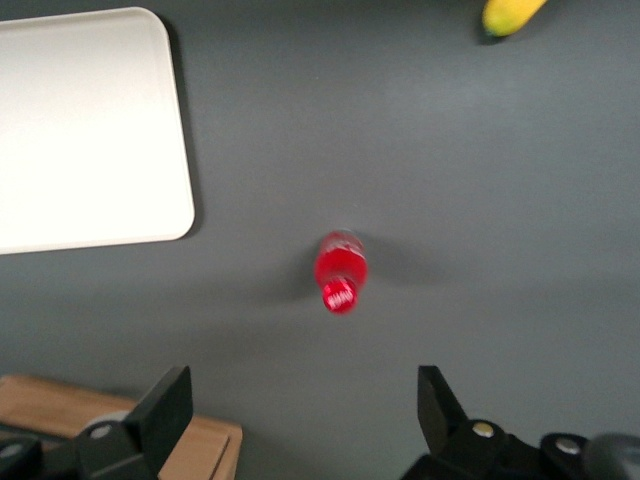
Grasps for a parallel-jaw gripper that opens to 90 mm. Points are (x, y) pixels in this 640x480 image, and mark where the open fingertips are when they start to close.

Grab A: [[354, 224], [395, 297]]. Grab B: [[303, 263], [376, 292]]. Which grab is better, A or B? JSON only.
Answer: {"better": "B", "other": "misses"}

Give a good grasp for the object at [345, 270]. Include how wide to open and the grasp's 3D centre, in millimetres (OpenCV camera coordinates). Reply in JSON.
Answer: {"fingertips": [[305, 279], [369, 276]], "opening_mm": 54, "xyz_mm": [11, 32, 326]}

